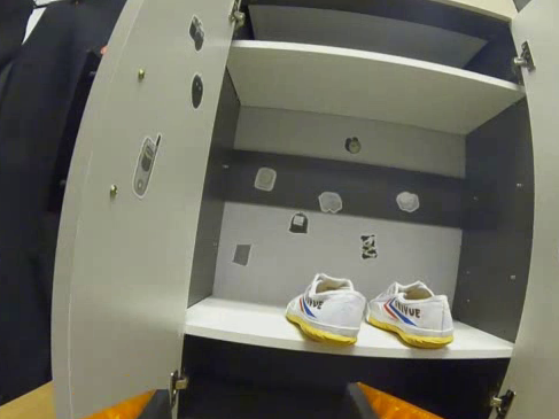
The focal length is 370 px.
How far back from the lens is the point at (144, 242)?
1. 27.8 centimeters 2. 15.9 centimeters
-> 1. 27.8 centimeters
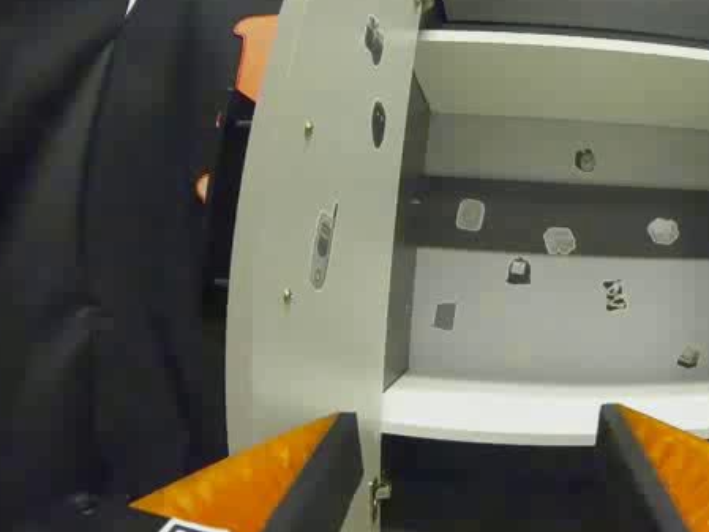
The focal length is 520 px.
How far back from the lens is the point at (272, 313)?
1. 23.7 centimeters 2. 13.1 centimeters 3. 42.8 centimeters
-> 1. 23.7 centimeters
